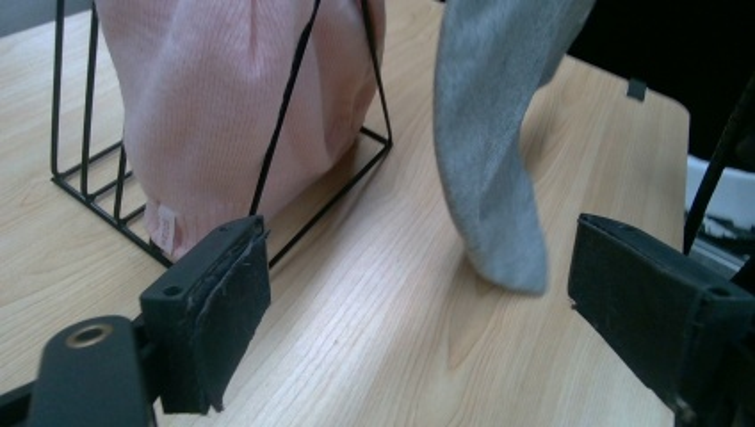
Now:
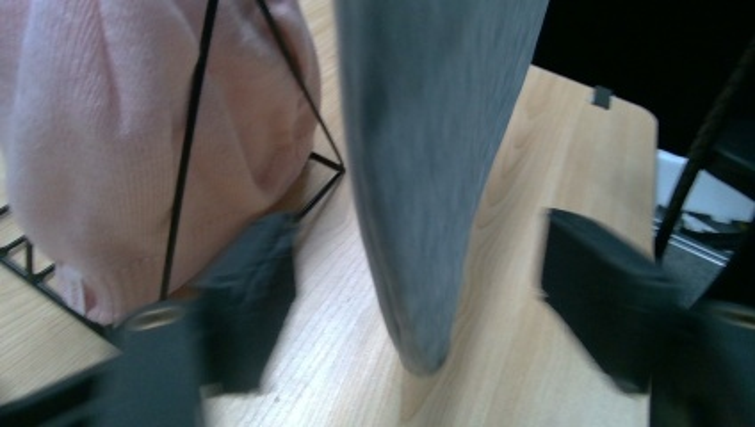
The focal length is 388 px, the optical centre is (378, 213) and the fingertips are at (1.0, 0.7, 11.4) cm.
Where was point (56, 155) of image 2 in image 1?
[192, 95]
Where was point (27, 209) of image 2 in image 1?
[150, 146]
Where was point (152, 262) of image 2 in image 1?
[236, 207]
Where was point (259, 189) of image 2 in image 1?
[326, 150]
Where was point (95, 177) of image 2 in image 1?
[218, 116]
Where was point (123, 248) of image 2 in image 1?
[219, 189]
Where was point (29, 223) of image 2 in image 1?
[146, 160]
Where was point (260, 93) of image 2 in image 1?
[342, 58]
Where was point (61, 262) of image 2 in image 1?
[158, 202]
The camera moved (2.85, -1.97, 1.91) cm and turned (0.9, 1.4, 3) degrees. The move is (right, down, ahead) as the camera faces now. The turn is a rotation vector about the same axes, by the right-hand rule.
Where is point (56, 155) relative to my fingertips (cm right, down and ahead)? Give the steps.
Same point in image 1: (192, 95)
Lens distortion: small
With the camera's turn undone = (192, 95) rotated by (-0.9, -1.4, -3) degrees = (175, 110)
Disparity in x = 175 - 56 = 119 px
Pixels from centre = 175 - 378 = -203 px
Depth = (focal length * move right - pixels from centre * move ahead) / disparity = (388 * 2.85 - (-203) * 1.91) / 119 = (1105.8 - (-387.73)) / 119 = 1493.53 / 119 = 12.6 cm
Right of the camera = (x - centre x) * depth / focal length = (56 - 378) * 12.6 / 388 = -10.5 cm
Down from the camera = (y - centre y) * depth / focal length = (155 - 213) * 12.6 / 388 = -1.9 cm
From the fingertips = (right, down, depth) - fingertips = (-10.5, -1.9, 12.6) - (1.0, 0.7, 11.4) = (-11.5, -2.6, 1.2) cm
Between the fingers? no
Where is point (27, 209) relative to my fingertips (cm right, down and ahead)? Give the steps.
Same point in image 1: (150, 146)
Lens distortion: small
With the camera's turn undone = (150, 146) rotated by (-0.9, -1.4, -3) degrees = (135, 164)
Disparity in x = 135 - 27 = 108 px
Pixels from centre = 135 - 378 = -243 px
Depth = (focal length * move right - pixels from centre * move ahead) / disparity = (388 * 2.85 - (-243) * 1.91) / 108 = (1105.8 - (-464.13)) / 108 = 1569.93 / 108 = 14.5 cm
Right of the camera: about -13.3 cm
Down from the camera: about -0.2 cm
From the fingertips = (right, down, depth) - fingertips = (-13.3, -0.2, 14.5) - (1.0, 0.7, 11.4) = (-14.3, -0.9, 3.1) cm
Between the fingers? no
